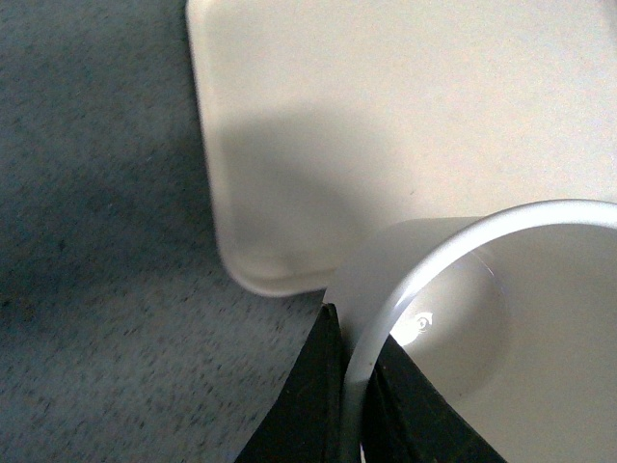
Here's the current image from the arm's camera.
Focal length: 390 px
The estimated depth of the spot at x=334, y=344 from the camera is 0.081 m.
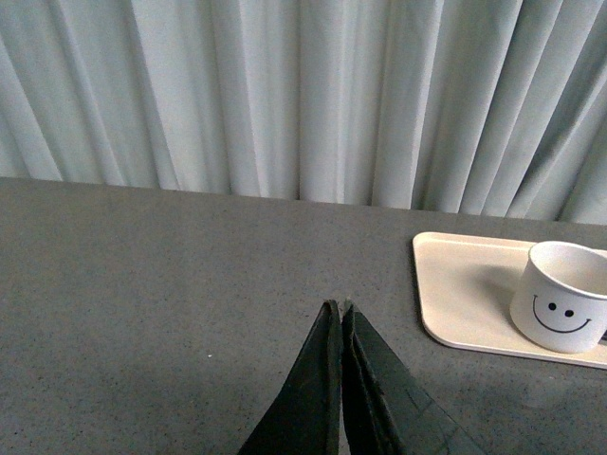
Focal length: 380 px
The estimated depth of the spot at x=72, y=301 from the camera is 0.450 m.
